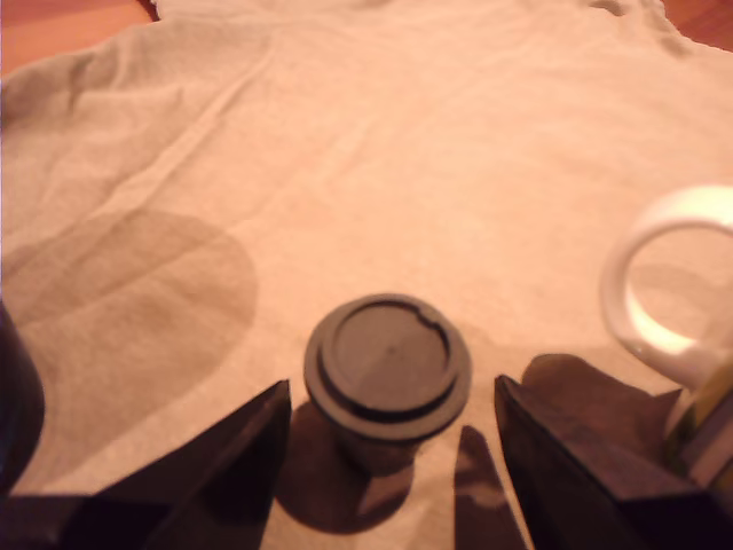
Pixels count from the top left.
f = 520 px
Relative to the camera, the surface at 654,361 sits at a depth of 135 mm.
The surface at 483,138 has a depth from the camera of 240 mm.
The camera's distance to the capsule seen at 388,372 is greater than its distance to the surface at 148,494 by 30 mm.
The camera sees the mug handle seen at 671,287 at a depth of 184 mm.
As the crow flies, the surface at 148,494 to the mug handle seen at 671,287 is 179 mm.
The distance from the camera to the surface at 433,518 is 124 mm.
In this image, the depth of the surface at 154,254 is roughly 175 mm.
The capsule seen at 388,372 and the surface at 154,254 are 106 mm apart.
